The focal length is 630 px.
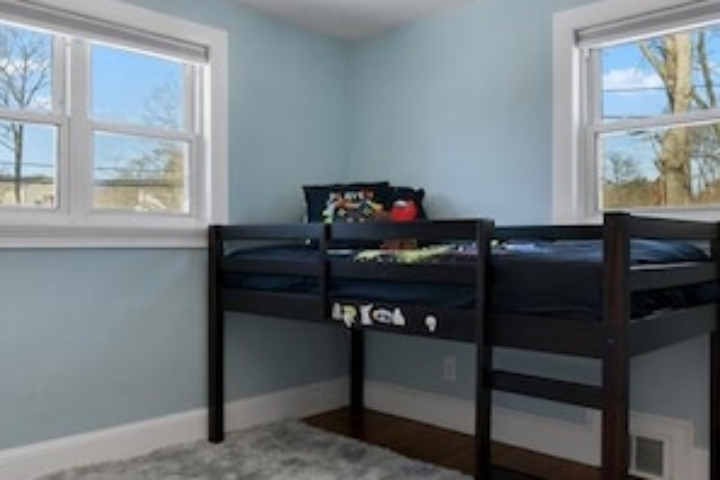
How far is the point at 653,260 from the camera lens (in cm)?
194

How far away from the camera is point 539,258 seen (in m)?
1.83

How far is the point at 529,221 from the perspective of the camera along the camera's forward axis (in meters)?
2.85

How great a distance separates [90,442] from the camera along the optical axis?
8.25 ft

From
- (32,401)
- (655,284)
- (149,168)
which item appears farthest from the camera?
(149,168)

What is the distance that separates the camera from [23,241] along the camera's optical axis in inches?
91.8

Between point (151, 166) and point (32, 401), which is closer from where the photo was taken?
point (32, 401)

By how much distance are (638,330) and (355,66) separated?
2344 millimetres

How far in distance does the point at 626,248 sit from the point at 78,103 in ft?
6.93

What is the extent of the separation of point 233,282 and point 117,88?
98cm

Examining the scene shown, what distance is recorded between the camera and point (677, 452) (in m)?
2.43

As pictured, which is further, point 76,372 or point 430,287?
point 76,372

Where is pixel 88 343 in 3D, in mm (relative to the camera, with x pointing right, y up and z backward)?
(-1105, -417, -2526)

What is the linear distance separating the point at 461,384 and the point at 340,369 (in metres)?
0.73

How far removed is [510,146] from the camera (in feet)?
9.60

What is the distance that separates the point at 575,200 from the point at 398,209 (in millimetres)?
811

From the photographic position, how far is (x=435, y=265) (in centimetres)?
204

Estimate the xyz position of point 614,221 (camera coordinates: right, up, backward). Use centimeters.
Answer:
(65, 5, -165)

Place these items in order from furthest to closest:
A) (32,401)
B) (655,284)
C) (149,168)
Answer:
1. (149,168)
2. (32,401)
3. (655,284)

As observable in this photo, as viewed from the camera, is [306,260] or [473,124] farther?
[473,124]

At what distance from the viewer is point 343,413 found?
3.39 meters

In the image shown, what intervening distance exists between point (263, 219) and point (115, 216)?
29.6 inches

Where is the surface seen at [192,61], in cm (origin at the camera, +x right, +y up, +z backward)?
(-78, 82, -288)
